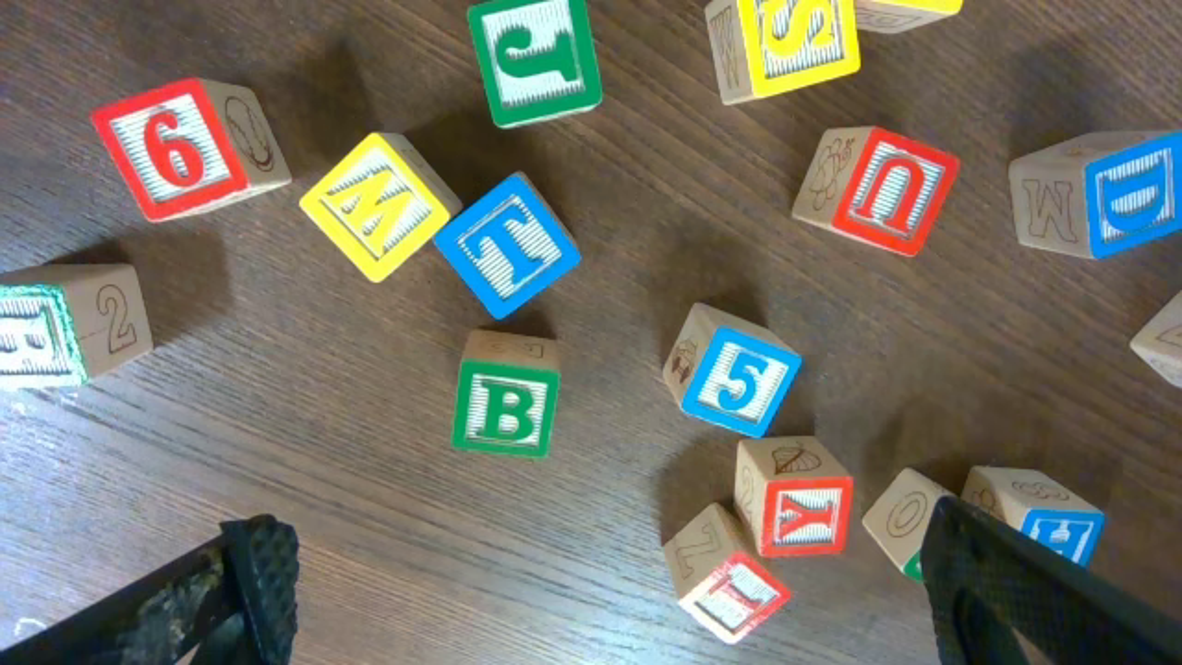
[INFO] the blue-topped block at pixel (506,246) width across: 31 millimetres.
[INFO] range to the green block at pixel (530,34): 153 millimetres.
